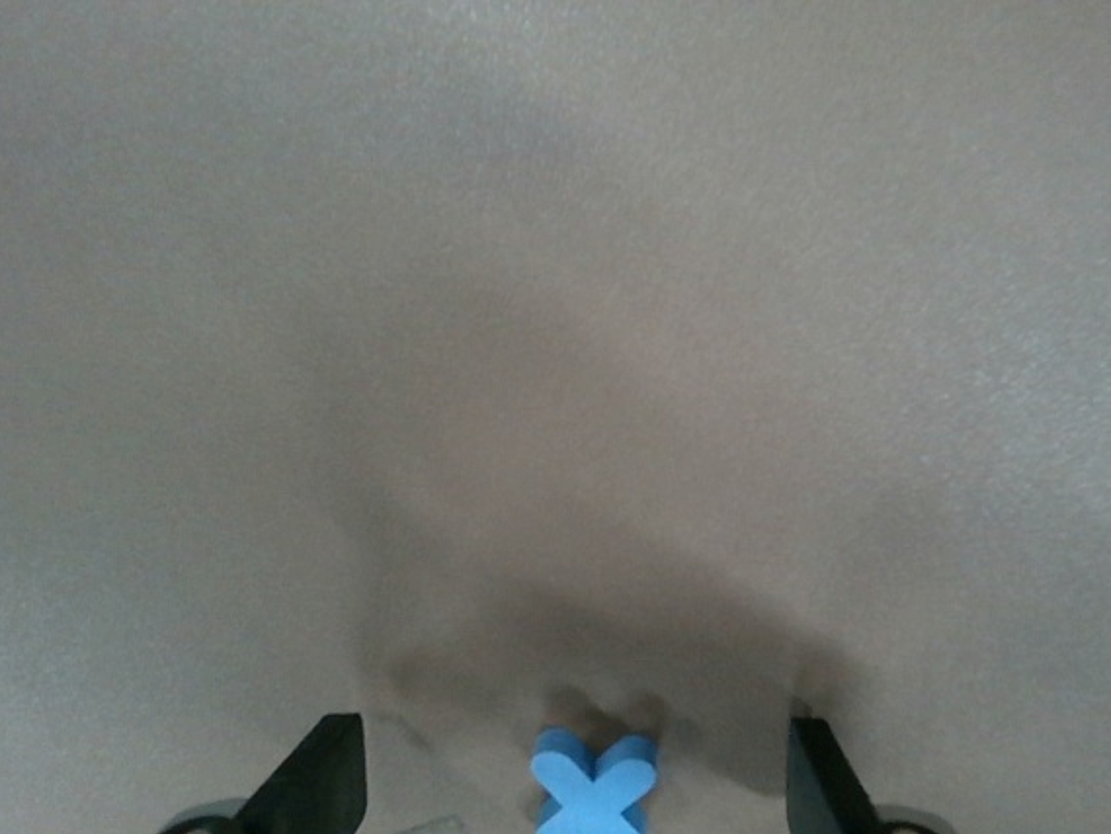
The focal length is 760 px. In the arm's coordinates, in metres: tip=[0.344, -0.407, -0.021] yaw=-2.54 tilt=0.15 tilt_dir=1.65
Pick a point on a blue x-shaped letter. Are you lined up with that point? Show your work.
Blue x-shaped letter: at (592, 797)
Going straight down, the gripper lands at: (575, 763)
Gap right in the picture ≈ 0.006 m
Gap up in the picture ≈ 0.005 m (measured in the arm's xy plane; from this camera angle, the point appears below the landing spot)
Picture right, in the arm's axes = (cos(yaw), sin(yaw)) = (cos(-2.54), sin(-2.54)) = (-0.824, -0.566)
Picture up, in the arm's axes = (-sin(yaw), cos(yaw)) = (0.566, -0.824)
Move = gap right * picture right + gap up * picture up = 0.006 * (-0.824, -0.566) + 0.005 * (0.566, -0.824) = (-0.002, -0.008) m
Target = tip + move = (0.344, -0.407) + (-0.002, -0.008) = (0.342, -0.415) m
Distance to move = sqrt((-0.002)^2 + (-0.008)^2) = 0.008 m
Lined up (within 0.02 m)? 0.008 < 0.02, so yes
